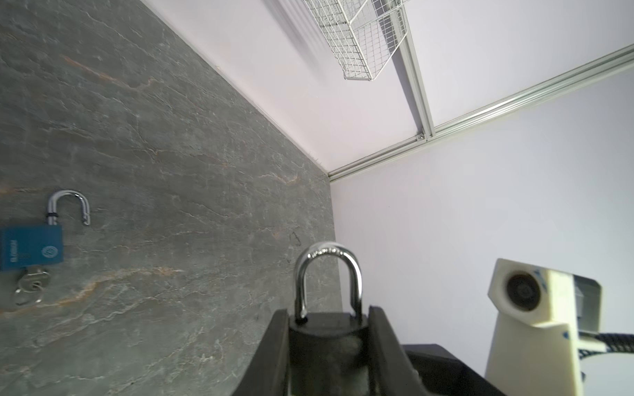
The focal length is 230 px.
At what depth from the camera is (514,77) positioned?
62.3 cm

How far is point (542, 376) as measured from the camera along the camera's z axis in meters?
0.127

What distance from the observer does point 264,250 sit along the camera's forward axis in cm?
49.3

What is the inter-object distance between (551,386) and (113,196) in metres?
0.424

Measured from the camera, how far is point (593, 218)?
0.532m

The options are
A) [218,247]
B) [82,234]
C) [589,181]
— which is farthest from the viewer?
[589,181]

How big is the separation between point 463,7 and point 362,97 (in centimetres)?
28.1

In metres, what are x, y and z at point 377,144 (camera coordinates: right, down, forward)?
(0.224, -0.184, 0.840)

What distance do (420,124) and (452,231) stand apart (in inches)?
13.36

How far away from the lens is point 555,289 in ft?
0.406

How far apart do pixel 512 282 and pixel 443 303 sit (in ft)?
1.919

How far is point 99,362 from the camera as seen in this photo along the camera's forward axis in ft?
0.810

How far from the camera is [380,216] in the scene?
0.804 metres

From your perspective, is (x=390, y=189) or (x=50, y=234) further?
(x=390, y=189)

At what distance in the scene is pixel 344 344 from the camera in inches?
3.14

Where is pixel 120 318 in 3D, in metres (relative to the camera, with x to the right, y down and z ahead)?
(-0.218, 0.126, 0.270)

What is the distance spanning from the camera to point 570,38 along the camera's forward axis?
1.775 ft

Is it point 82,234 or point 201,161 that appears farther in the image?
point 201,161

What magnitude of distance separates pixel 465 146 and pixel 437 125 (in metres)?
0.107

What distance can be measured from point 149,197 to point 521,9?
2.588 feet

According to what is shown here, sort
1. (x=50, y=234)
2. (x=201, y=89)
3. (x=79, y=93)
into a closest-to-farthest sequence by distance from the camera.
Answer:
1. (x=50, y=234)
2. (x=79, y=93)
3. (x=201, y=89)

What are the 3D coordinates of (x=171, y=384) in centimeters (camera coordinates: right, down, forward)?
(-17.5, 21.0, 29.3)

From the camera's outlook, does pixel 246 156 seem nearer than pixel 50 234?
No
